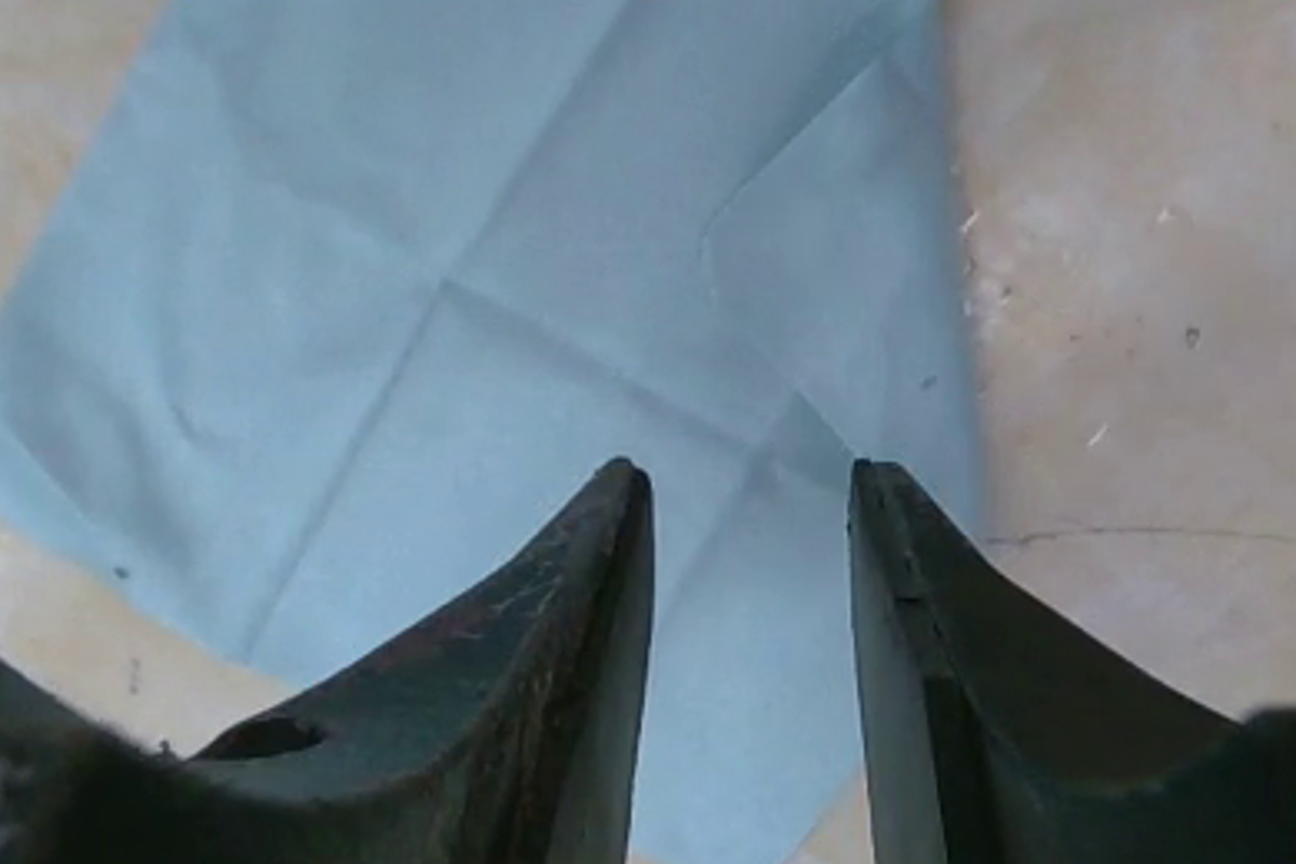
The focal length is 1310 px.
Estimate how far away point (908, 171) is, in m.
0.17
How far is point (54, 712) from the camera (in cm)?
19.3
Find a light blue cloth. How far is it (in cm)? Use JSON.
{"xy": [513, 164], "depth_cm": 17.3}
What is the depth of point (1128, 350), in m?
0.18
